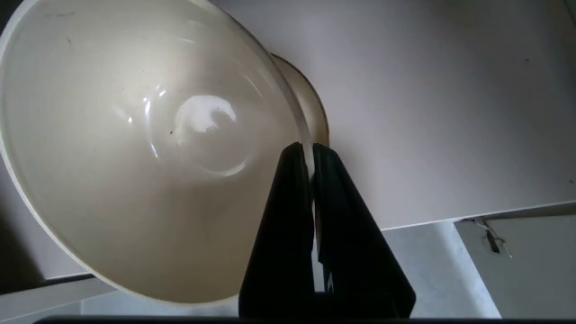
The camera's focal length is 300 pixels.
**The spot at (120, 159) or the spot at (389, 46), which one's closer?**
the spot at (120, 159)

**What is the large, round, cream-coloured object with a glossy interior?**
It is a bowl.

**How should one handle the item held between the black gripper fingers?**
It should be gripped firmly by the rim and kept level, then lowered gently so that it does not slip or chip.

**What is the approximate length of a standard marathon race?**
A standard marathon is approximately 42.2 kilometres long.

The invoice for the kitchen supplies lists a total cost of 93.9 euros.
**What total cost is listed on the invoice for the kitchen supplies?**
The invoice lists a total cost of 93.9 euros.

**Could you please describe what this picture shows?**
The picture shows a black two-fingered gripper at the rim of a large cream bowl, with another round, pale item partly hidden beneath it on a light-coloured surface.

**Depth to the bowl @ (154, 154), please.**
178 mm

